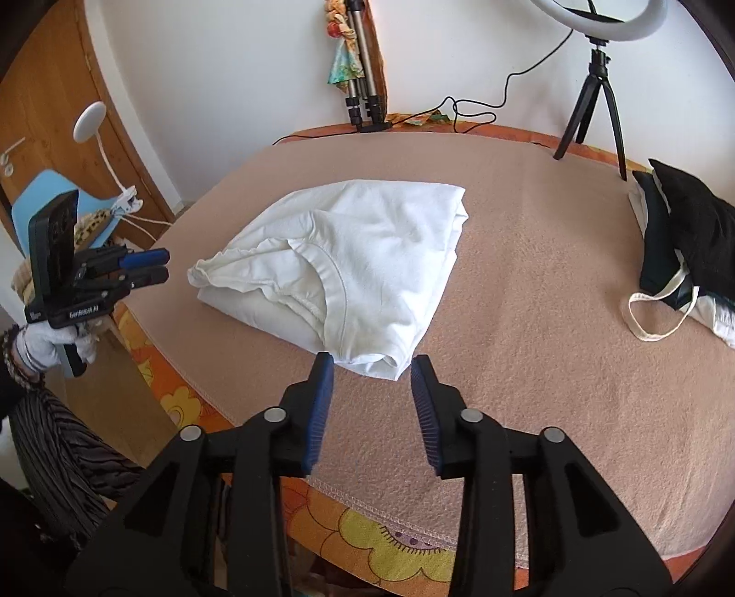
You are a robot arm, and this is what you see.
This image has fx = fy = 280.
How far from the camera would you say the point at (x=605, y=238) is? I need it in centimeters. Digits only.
21.8
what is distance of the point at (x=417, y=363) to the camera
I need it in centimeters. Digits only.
10.5
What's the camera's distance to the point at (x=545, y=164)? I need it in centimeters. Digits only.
32.4
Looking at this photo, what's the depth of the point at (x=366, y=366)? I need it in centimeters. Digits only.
17.0
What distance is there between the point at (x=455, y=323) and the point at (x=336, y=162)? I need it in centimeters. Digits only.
35.6
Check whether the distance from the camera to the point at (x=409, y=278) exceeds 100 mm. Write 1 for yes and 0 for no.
1
